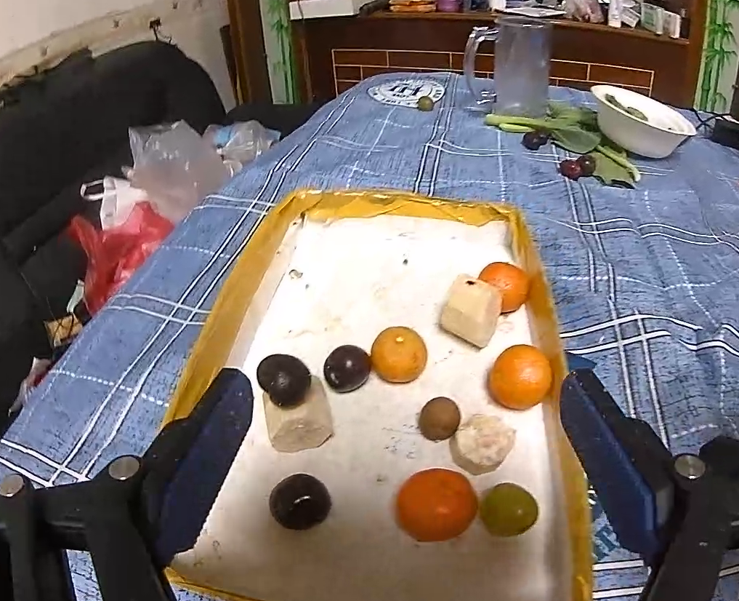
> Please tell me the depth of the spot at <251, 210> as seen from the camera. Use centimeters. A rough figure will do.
Roughly 42cm.
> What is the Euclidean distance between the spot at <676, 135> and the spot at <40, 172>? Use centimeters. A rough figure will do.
Roughly 117cm.
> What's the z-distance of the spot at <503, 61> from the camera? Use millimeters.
Roughly 517mm.
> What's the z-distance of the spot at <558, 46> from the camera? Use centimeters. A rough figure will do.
Roughly 99cm.
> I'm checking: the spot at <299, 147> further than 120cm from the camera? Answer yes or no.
No.
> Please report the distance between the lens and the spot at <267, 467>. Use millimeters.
Roughly 223mm.
